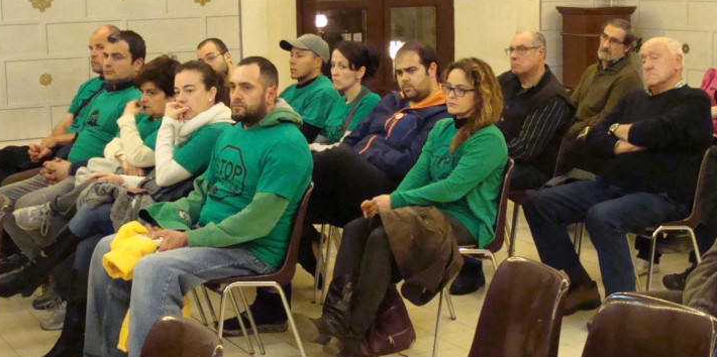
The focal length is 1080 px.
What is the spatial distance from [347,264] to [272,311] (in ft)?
2.00

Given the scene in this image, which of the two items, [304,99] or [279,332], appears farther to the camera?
[304,99]

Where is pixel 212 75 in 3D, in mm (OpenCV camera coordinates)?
(-615, -436, 4571)

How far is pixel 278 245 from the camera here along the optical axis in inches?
162

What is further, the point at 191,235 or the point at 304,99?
the point at 304,99

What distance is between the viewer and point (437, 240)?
4199mm

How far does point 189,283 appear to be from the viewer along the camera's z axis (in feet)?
12.8

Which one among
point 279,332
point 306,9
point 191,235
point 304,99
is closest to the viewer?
point 191,235

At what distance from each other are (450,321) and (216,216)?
1266mm

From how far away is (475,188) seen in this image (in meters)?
4.43

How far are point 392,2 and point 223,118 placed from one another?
13.0 ft

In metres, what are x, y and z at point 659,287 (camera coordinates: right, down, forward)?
(1.47, 0.53, 5.29)

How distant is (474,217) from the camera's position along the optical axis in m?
4.46

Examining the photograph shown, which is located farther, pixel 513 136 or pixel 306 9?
pixel 306 9

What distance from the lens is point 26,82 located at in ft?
23.1

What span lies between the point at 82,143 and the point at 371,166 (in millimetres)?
1576

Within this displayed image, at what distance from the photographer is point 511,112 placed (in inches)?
218

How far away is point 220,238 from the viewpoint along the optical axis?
3.99 metres

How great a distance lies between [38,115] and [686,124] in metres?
4.33

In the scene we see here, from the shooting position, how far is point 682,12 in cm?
781

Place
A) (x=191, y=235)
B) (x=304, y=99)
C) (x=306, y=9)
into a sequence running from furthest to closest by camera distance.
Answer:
(x=306, y=9), (x=304, y=99), (x=191, y=235)

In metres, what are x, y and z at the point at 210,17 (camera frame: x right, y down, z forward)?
(-1.02, -1.12, 7.51)

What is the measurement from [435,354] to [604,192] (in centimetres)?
116
